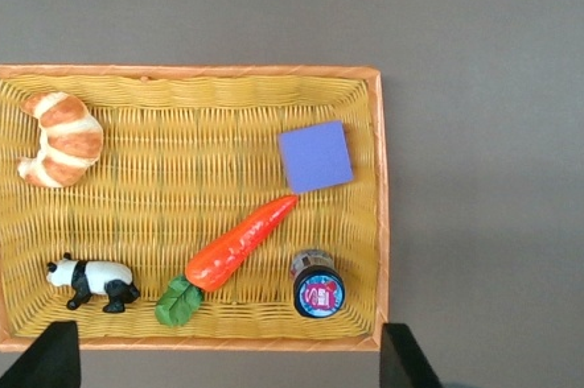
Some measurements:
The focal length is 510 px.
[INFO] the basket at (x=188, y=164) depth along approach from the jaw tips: 39.7cm
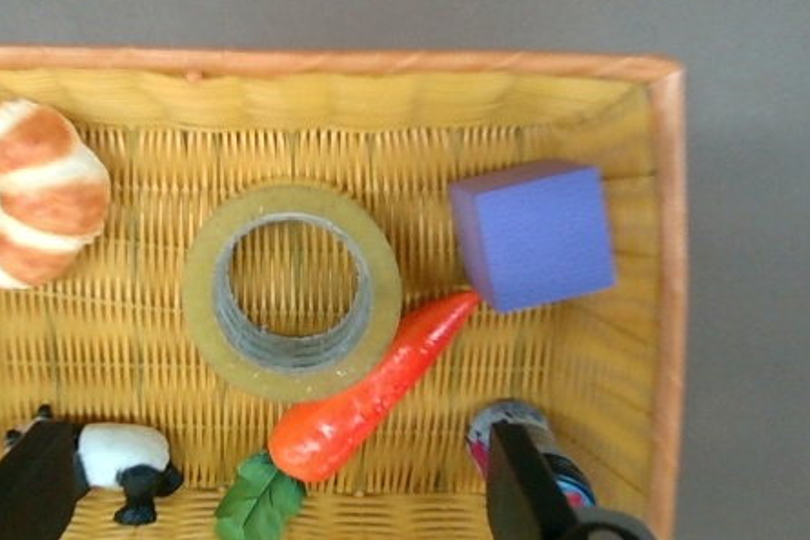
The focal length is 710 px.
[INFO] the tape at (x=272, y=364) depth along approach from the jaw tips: 19.5cm
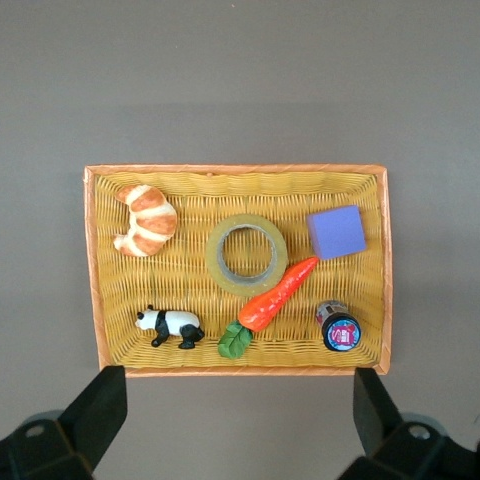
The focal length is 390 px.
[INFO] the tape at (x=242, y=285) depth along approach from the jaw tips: 36.0cm
